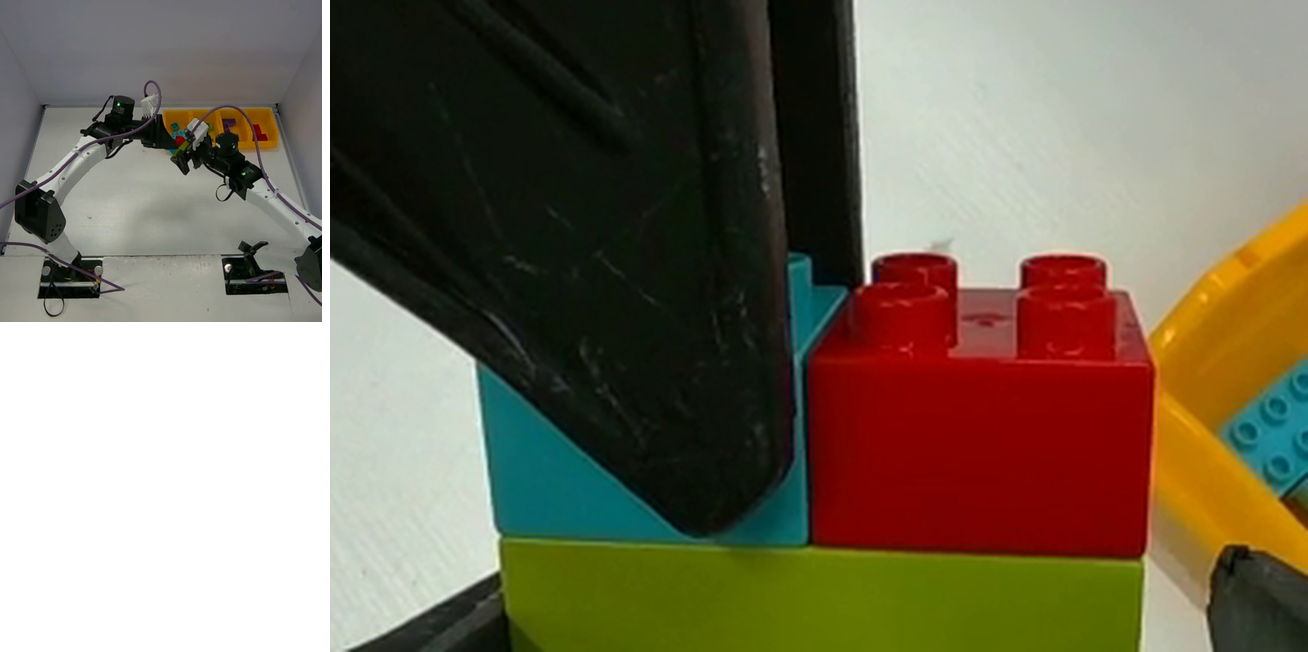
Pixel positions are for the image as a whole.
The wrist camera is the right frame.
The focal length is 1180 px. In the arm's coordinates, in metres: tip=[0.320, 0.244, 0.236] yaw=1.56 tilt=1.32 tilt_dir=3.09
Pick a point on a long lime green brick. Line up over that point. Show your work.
Long lime green brick: pixel (831, 632)
Spot straight below the gripper: (893, 572)
Offset right in the picture ≈ -0.010 m
Offset up in the picture ≈ -0.016 m
Picture right, in the arm's axes = (cos(yaw), sin(yaw)) = (cos(1.56), sin(1.56)) = (0.011, 1.000)
Picture up, in the arm's axes = (-sin(yaw), cos(yaw)) = (-1.000, 0.011)
Move = offset right * picture right + offset up * picture up = -0.010 * (0.011, 1.000) + (-0.016) * (-1.000, 0.011) = (0.016, -0.010) m
Goal = tip + move = (0.320, 0.244) + (0.016, -0.010) = (0.336, 0.234) m
Distance to move = sqrt(0.016^2 + (-0.010)^2) = 0.019 m
Already lined up (within 0.02 m)? 0.019 < 0.02, so yes
